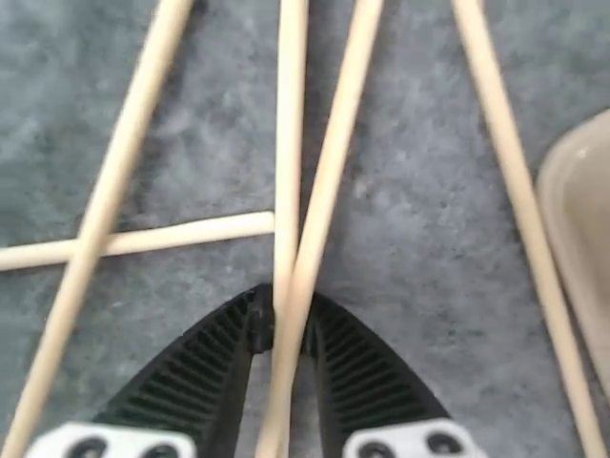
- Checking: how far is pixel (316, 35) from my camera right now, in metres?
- 0.101 metres
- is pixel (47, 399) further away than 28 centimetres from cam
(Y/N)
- N
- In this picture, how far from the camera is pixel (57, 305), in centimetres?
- 11.3 centimetres
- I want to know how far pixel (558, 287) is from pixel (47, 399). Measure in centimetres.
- 14.7 centimetres
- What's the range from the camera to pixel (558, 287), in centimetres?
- 11.5 centimetres
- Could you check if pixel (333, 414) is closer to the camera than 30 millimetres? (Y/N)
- N
